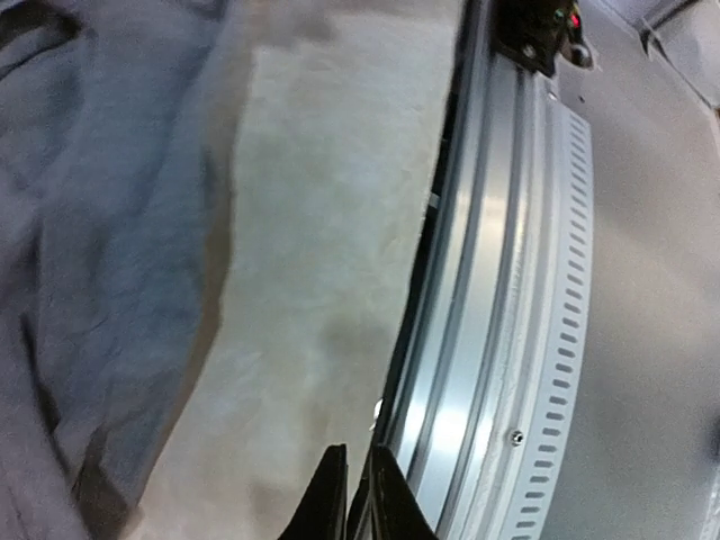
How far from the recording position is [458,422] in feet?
0.66

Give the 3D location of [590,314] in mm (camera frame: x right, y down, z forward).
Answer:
(173, 37, 247)

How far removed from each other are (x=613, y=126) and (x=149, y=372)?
433 millimetres

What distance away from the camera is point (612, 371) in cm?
24.4

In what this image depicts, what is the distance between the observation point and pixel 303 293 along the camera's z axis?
196 mm

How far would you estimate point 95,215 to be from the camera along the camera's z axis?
0.15 metres

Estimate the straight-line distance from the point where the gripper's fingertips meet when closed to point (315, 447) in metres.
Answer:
0.10

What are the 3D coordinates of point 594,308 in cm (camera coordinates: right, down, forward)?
(17.9, 3.4, 25.0)

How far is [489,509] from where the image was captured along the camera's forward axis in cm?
19.4

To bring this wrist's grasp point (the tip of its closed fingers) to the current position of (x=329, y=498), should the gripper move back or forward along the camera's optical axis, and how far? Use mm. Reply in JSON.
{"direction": "back", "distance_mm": 26}

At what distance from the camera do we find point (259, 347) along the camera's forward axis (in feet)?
0.60

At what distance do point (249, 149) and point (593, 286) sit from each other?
0.852 feet

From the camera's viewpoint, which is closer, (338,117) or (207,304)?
(207,304)

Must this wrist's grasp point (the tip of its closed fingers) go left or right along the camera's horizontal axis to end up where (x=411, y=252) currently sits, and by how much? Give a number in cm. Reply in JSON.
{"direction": "right", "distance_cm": 3.1}

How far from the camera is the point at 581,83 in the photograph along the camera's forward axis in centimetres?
31.4

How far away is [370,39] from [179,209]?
195mm

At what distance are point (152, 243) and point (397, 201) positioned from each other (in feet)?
0.45

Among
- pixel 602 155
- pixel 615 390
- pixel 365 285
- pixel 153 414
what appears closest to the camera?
pixel 153 414

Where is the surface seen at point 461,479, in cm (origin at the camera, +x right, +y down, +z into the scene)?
(6.1, 12.6, 19.4)

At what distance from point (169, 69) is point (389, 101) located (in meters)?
0.14

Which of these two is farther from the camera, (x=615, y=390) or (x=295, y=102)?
(x=615, y=390)

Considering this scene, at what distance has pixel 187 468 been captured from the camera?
0.521ft

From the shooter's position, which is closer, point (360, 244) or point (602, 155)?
point (360, 244)

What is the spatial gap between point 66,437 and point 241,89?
0.21m

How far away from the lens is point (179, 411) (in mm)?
165

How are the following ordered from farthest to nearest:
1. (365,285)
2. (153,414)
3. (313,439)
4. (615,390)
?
(615,390)
(365,285)
(313,439)
(153,414)

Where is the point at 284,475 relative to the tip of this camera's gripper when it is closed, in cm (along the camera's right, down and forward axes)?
(-3.7, 5.4, 7.9)
